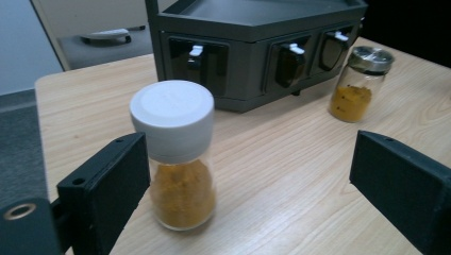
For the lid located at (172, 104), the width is 2.1 inches.
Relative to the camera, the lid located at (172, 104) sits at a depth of 6.4 inches.
